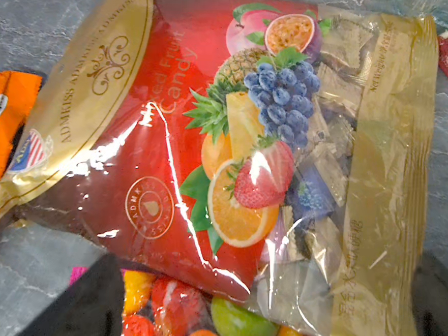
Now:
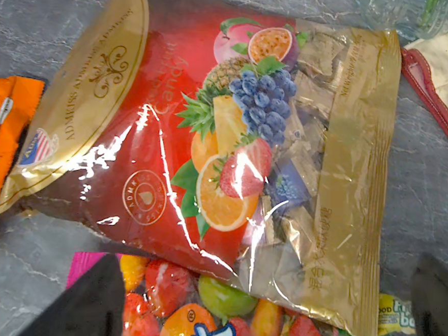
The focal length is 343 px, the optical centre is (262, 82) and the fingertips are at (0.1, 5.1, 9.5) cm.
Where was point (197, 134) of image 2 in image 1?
[208, 136]
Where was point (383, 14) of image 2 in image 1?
out of view
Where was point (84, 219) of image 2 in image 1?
[83, 232]
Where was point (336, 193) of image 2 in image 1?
[367, 203]
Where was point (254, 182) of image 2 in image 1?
[273, 190]
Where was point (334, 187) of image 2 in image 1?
[365, 196]
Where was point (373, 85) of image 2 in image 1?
[406, 78]
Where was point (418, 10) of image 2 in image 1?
out of view
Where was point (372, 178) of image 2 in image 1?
[409, 186]
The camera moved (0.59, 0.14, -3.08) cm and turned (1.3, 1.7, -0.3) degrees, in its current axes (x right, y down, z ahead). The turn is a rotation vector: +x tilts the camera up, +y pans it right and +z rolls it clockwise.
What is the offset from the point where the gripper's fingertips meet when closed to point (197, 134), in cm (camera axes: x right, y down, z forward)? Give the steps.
Match in image 1: (208, 136)
Lens distortion: small
Corrected for the turn = (208, 136) rotated by (-1.3, -1.7, 0.3) degrees = (197, 144)
Shift in y = 144 - 134 = 10 px
Pixels from centre = 144 - 82 = 62 px
Depth = (focal length * move down - pixels from centre * move ahead) / shift = (343 * 0.14 - 62 * (-3.08)) / 10 = (48.02 - (-190.96)) / 10 = 238.98 / 10 = 23.9 cm
Right of the camera ≈ -4.6 cm
Down from the camera ≈ 3.4 cm
Offset = (right, down, depth) - fingertips = (-4.6, 3.4, 23.9) - (0.1, 5.1, 9.5) = (-4.7, -1.7, 14.4) cm
Between the fingers? no
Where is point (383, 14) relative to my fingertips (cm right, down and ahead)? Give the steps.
Match in image 1: out of view, so can't triangulate
Estimated depth ≈ 29.2 cm
Right of the camera ≈ 10.3 cm
Down from the camera ≈ -5.4 cm
Offset = (right, down, depth) - fingertips = (10.3, -5.4, 29.2) - (0.1, 5.1, 9.5) = (10.2, -10.5, 19.7) cm
Between the fingers? no
